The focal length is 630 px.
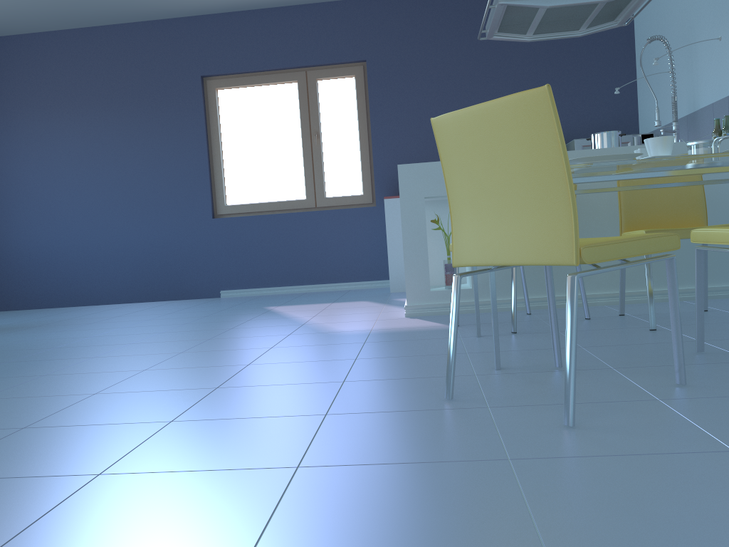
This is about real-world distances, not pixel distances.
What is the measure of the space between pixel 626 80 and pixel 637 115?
0.31 m

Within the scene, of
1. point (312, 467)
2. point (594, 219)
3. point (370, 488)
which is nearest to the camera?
point (370, 488)

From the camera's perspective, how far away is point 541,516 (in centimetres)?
91

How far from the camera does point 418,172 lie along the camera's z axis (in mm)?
3290

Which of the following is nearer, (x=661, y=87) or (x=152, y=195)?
(x=661, y=87)

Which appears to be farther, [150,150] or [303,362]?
[150,150]

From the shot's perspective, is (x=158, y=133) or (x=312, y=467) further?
(x=158, y=133)

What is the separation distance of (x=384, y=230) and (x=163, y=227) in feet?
6.56

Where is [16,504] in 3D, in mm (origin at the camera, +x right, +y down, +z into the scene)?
(-601, 399, 1091)

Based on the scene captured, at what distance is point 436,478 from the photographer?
3.52 ft

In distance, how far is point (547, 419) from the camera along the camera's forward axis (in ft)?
4.47

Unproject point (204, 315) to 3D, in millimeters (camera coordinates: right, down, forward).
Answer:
(-1061, 276, 4191)

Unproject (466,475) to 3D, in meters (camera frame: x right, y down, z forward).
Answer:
(0.17, 0.35, 1.08)

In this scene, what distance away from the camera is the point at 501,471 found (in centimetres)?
109

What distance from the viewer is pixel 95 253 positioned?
5767mm

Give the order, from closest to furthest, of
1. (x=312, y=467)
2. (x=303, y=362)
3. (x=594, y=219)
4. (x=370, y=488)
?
(x=370, y=488) < (x=312, y=467) < (x=303, y=362) < (x=594, y=219)

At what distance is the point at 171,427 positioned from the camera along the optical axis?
151cm

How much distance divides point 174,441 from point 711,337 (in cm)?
179

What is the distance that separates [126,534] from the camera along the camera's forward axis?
3.09ft

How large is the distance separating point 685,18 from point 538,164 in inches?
148

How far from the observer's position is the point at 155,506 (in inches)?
41.0

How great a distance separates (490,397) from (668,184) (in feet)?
4.47

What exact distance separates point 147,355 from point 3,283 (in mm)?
4054
